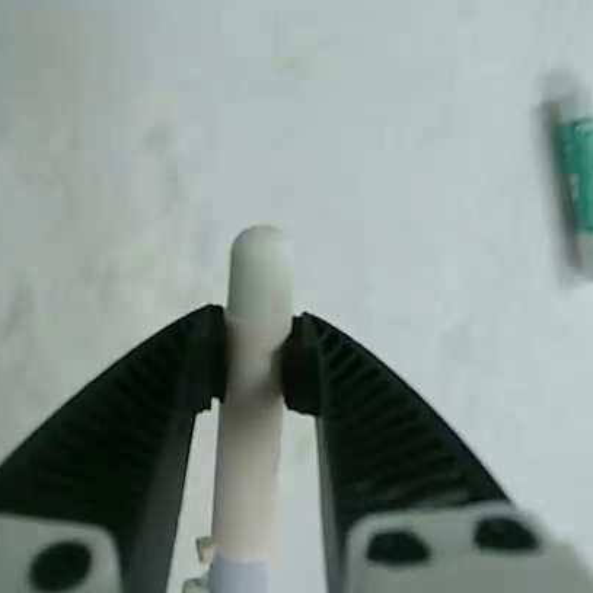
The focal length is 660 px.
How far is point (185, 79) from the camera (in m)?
0.264
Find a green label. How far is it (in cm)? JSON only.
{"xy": [587, 174], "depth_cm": 27.6}
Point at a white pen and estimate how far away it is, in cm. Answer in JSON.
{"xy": [257, 261], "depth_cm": 12.9}
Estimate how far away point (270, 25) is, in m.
0.267
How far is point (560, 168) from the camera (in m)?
0.283
